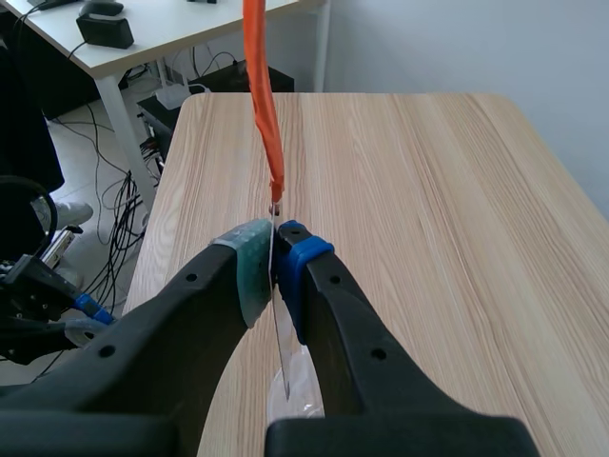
the spot at pixel (502, 163) distance to camera ... 56.1 cm
farther one between the spot at pixel (136, 150) and the spot at pixel (169, 298) ... the spot at pixel (136, 150)
the spot at pixel (57, 67) vs the spot at pixel (587, 257) nearer ... the spot at pixel (587, 257)
the spot at pixel (159, 74) distance from viewpoint ... 205.3 cm
the spot at pixel (248, 437) camera range ... 31.5 cm
